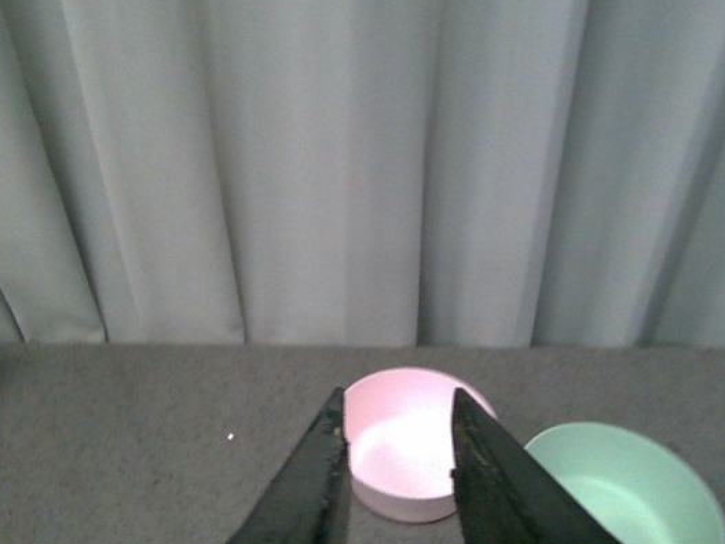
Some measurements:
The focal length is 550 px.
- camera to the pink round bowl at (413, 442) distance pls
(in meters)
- About 0.432 m
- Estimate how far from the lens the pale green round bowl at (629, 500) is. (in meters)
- About 0.377 m
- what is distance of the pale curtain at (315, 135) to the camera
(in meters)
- About 0.424 m
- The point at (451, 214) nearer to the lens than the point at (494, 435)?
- No
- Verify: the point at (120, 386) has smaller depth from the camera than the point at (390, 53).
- No
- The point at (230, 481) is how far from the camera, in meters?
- About 0.404 m
